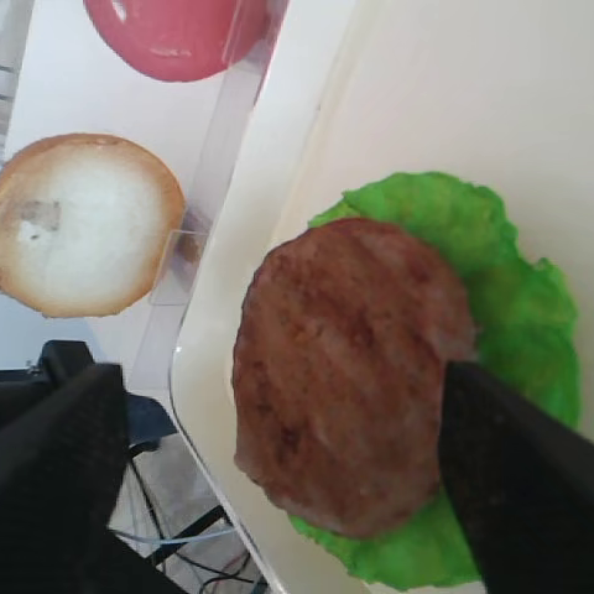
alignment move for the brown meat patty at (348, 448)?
right by 1.6 centimetres, then down by 2.4 centimetres

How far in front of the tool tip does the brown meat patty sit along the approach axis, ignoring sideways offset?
~1.6 centimetres

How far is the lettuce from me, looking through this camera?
~14.8 centimetres

